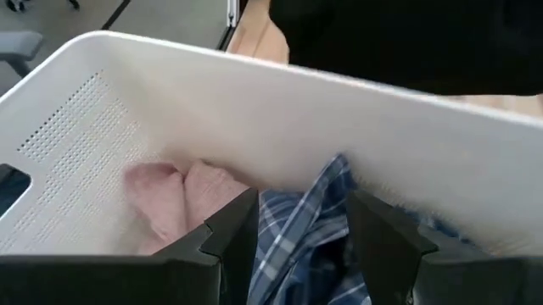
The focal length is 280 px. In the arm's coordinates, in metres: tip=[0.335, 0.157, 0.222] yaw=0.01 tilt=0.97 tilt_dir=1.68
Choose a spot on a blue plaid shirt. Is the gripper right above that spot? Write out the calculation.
Blue plaid shirt: at (316, 211)
Where the gripper would land: (308, 253)
Error right in the picture: about 0.006 m
Error up in the picture: about 0.023 m
Picture right, in the arm's axes = (cos(yaw), sin(yaw)) = (cos(0.01), sin(0.01)) = (1.000, 0.010)
Picture up, in the arm's axes = (-sin(yaw), cos(yaw)) = (-0.010, 1.000)
Move = error right * picture right + error up * picture up = 0.006 * (1.000, 0.010) + 0.023 * (-0.010, 1.000) = (0.006, 0.023) m
Goal = tip + move = (0.335, 0.157) + (0.006, 0.023) = (0.341, 0.180) m
Length of the move = sqrt(0.006^2 + 0.023^2) = 0.024 m
Lined up (within 0.02 m)? 0.024 >= 0.02, so no
